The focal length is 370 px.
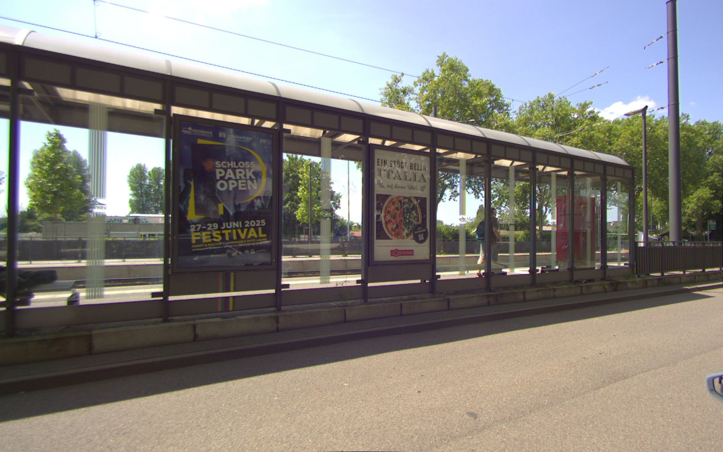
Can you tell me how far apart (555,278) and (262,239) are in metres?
6.64

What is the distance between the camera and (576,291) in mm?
8356

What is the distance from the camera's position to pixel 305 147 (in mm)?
7222

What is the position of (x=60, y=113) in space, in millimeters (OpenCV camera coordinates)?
(-4341, -1587, 5305)

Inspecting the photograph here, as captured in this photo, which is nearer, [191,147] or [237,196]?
[191,147]

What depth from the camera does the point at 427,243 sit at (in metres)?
6.45

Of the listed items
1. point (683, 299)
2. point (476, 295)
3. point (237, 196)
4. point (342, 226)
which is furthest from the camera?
point (342, 226)

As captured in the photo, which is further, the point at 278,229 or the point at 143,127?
the point at 143,127

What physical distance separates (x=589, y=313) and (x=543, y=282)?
1.31 m

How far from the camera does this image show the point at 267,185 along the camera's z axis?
197 inches

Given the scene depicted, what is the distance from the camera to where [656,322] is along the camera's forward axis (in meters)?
6.30

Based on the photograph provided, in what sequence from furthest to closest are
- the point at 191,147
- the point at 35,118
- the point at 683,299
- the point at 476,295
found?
the point at 683,299
the point at 476,295
the point at 35,118
the point at 191,147

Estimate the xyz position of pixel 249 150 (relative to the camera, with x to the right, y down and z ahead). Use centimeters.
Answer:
(-152, -100, 491)

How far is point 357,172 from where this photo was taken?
5.73 m

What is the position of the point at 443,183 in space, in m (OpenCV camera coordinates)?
(8.51, -4.75, 40.15)

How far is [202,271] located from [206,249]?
25 centimetres

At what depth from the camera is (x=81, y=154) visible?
158 inches

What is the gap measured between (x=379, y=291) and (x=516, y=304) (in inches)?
108

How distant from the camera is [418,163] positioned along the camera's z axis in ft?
21.1

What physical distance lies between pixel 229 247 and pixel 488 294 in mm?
4672

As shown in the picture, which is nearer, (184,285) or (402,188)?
(184,285)

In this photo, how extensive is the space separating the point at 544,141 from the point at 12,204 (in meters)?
9.36

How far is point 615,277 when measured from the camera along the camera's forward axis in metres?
9.32
